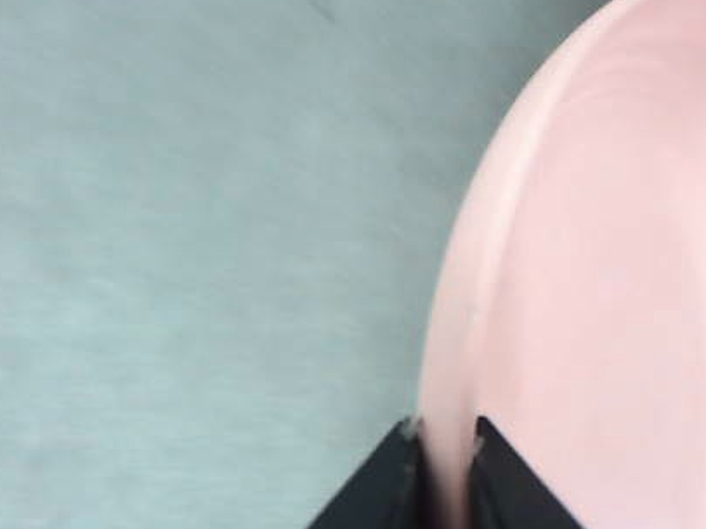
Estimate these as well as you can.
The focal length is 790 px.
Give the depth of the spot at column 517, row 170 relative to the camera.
0.132 m
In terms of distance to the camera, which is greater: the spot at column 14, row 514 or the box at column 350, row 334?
I can't find the box in this picture.
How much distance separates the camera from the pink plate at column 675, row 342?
0.213 m
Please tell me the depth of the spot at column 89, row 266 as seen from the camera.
0.409 m
